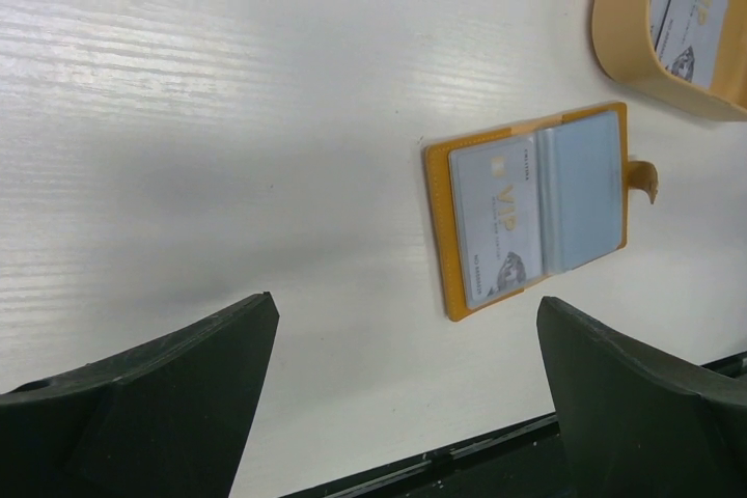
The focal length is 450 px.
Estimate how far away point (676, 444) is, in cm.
6.8
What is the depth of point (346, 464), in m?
0.259
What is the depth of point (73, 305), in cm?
17.4
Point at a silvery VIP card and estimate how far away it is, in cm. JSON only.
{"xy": [692, 56], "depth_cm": 28.0}
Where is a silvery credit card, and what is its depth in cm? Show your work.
Location: (494, 168)
Opposite edges: (491, 142), (507, 293)
Apparent size = √((507 − 491)² + (293 − 142)²) = 152 px
Actual size ≈ 9.2 cm
Distance from the camera = focal length × actual size / apparent size = 450 × 9.2 / 152 = 27.2 cm
